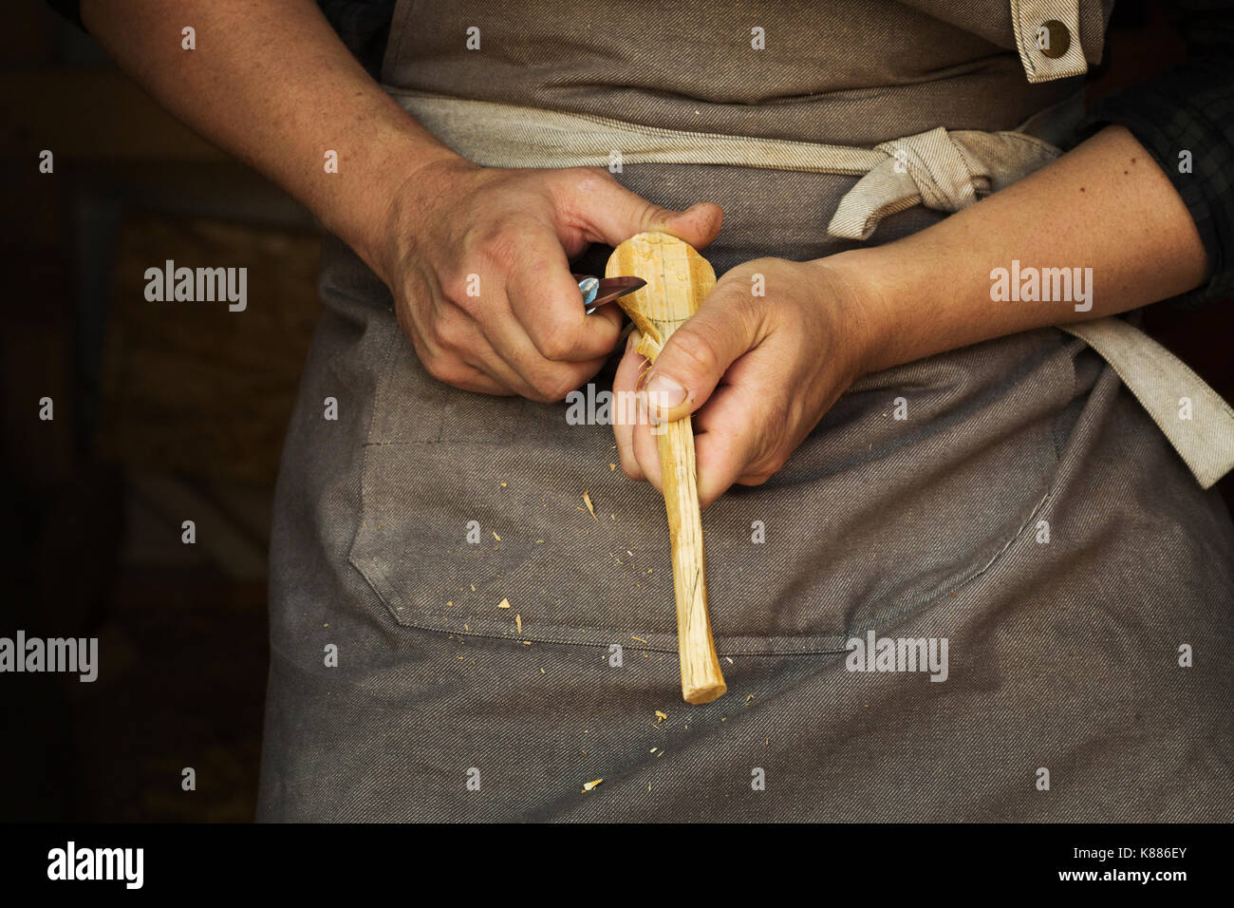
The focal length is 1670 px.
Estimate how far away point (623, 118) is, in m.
0.840
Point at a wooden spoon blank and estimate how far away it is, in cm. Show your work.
Pixel: (675, 440)
Edge pixels: (657, 233), (701, 699)
Span in the image = √((701 − 657)² + (699 − 233)²) = 468 px
Real span ≈ 20.0 cm
Distance from the camera = focal length × real span ÷ span in the image = 1670 × 20.0 ÷ 468 = 71.4 cm
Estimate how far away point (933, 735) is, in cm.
77.3
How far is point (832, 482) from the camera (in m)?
0.798
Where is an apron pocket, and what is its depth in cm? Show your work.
Pixel: (765, 542)
Edge pixels: (356, 538), (1052, 473)
Span in the image = √((1052 − 356)² + (538 − 473)²) = 699 px
Real span ≈ 33.5 cm
Distance from the camera = focal length × real span ÷ span in the image = 1670 × 33.5 ÷ 699 = 80.0 cm
